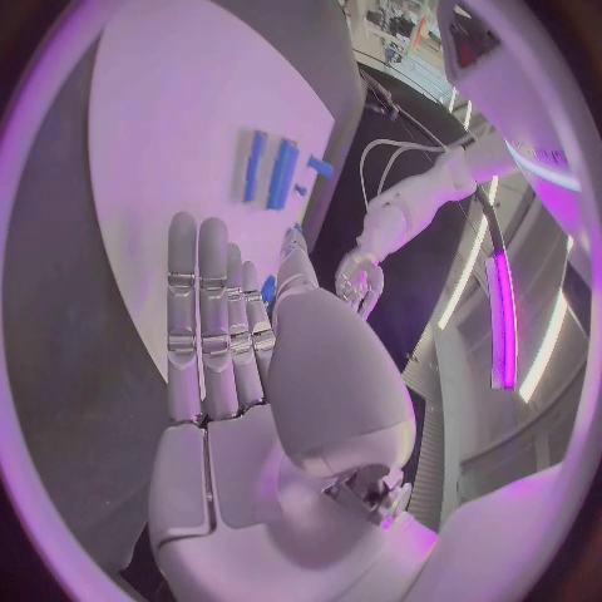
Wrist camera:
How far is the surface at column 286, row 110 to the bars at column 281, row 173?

6.1 cm

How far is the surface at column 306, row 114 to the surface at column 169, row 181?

19.6 cm

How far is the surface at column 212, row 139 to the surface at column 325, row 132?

26.1 cm

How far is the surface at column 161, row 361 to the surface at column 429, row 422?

168.6 cm

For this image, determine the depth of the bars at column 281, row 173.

16.3 cm

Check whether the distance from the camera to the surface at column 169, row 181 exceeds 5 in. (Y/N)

N

